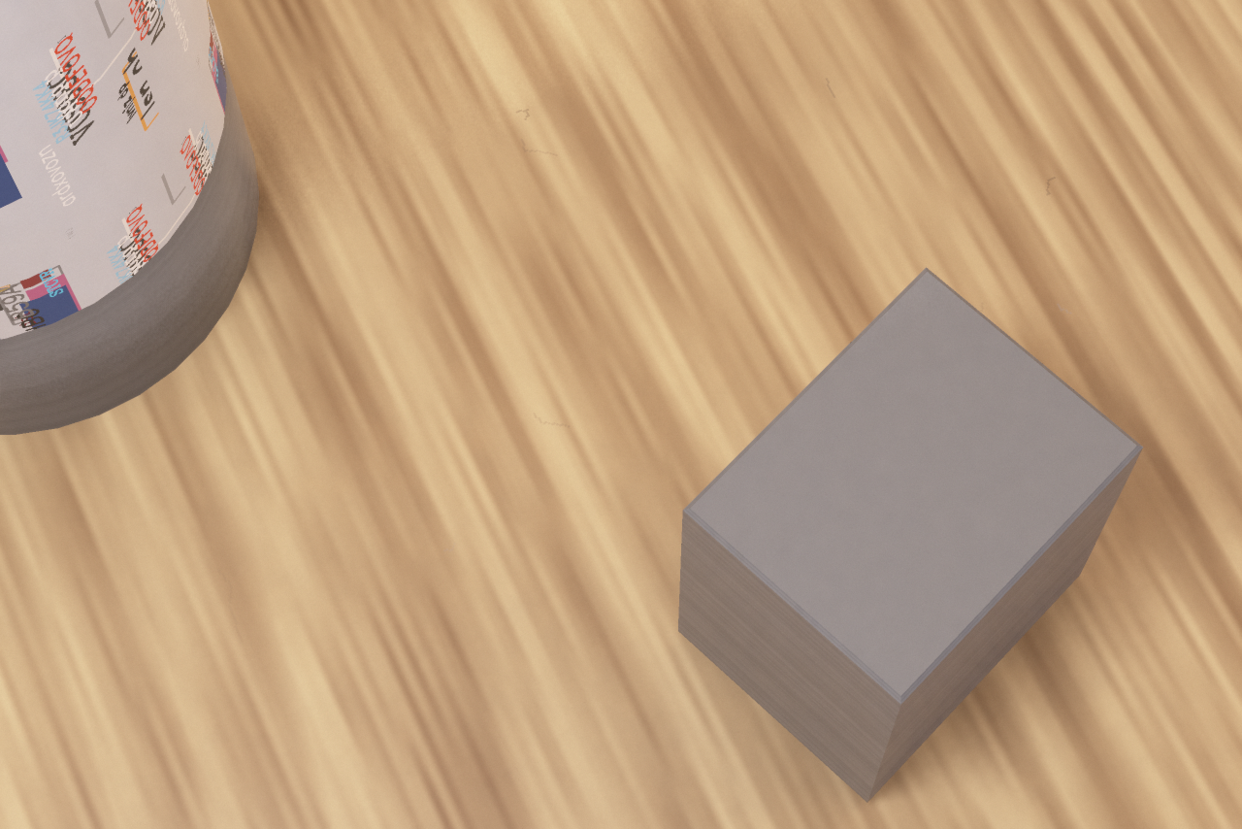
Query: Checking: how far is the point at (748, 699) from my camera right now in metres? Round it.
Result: 0.44m
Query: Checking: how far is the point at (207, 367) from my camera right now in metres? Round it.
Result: 0.46m
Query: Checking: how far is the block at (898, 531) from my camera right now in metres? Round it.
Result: 0.38m
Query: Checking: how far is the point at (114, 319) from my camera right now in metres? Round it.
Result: 0.43m
